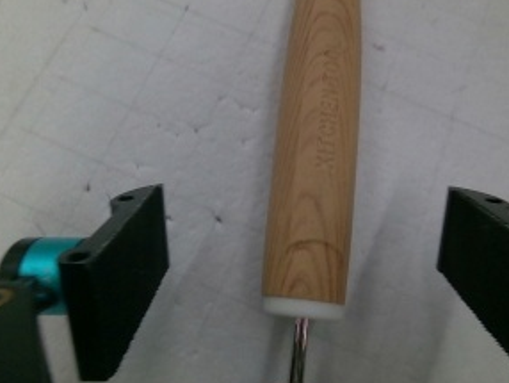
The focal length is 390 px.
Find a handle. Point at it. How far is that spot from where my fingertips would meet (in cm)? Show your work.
Where the fingertips would meet: at (300, 216), depth ≈ 11.4 cm
Handle: at (315, 145), depth ≈ 10.1 cm
Forward = object depth - fingertip depth = 10.1 - 11.4 = -1.3 cm
Right of the fingertips ≈ 0.3 cm
Down from the fingertips ≈ -1.9 cm
Straight-line distance = √(forward² + right² + down²) = √((-1.3)² + 0.3² + (-1.9)²) = 2.3 cm
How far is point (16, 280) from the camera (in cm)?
6.6
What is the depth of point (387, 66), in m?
0.129
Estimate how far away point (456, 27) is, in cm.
13.5
